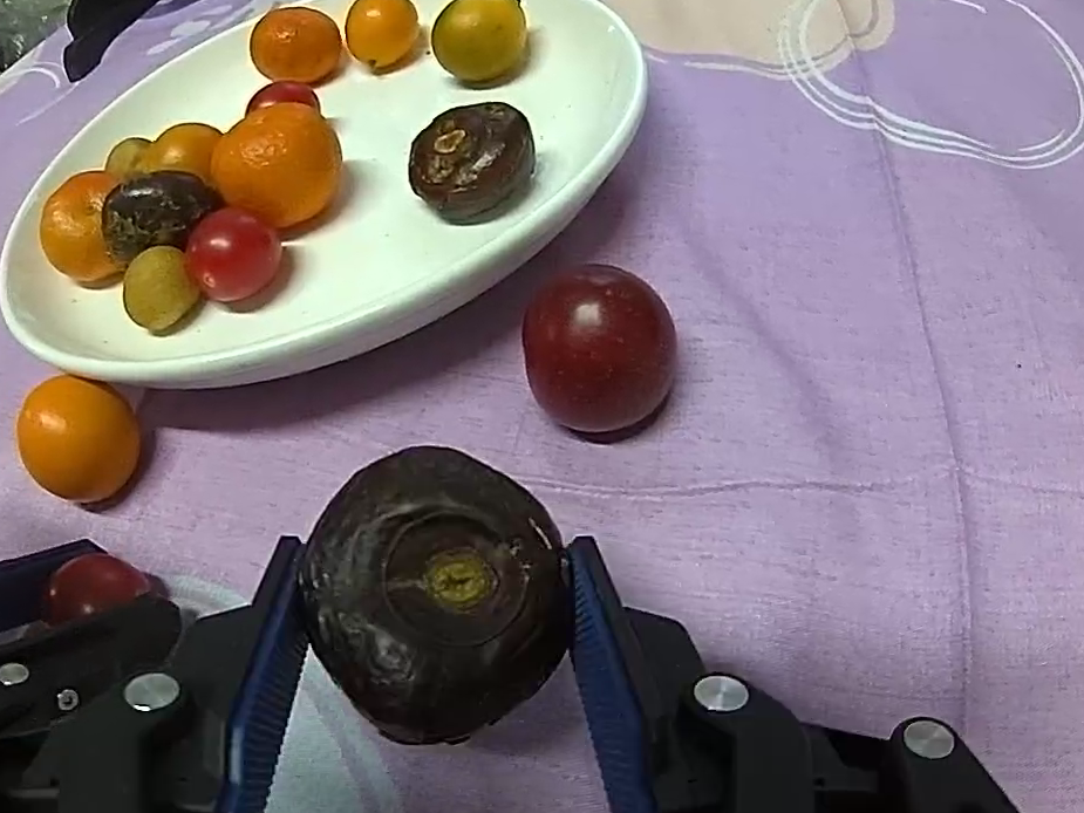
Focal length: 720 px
Input: From this photo, how wide is the dark brown round fruit?
Output: The width across the dark brown round fruit works out to 4.2 centimetres.
